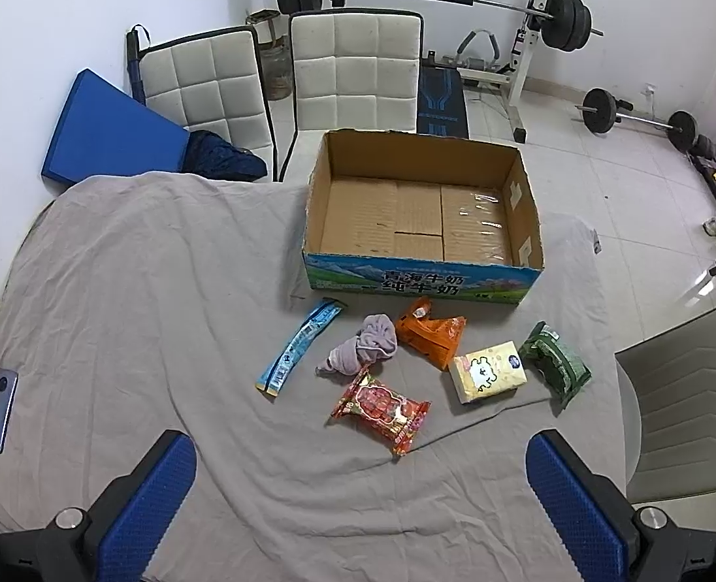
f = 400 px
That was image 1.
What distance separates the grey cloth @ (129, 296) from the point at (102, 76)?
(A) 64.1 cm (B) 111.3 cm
A

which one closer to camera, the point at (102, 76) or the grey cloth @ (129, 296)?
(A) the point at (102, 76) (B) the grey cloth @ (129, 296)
B

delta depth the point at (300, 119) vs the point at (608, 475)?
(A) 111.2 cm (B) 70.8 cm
B

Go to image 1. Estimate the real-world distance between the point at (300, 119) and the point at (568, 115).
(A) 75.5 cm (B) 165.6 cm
B

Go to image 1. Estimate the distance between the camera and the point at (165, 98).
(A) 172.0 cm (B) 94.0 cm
B

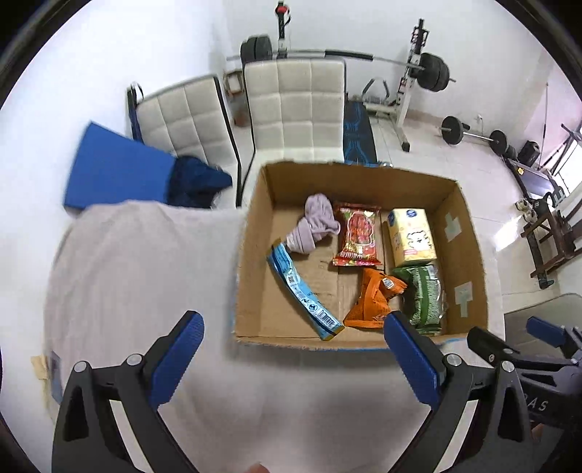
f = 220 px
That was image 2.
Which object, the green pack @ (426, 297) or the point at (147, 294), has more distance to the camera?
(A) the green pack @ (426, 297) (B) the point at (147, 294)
B

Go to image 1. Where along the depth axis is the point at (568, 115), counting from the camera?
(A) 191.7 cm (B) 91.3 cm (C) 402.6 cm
A

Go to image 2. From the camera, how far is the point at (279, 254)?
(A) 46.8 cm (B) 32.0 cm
B

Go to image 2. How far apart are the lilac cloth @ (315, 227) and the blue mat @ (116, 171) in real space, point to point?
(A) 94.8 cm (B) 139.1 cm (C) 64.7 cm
C

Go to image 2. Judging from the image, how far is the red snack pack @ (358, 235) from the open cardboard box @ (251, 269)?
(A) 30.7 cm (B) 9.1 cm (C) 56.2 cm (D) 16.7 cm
D

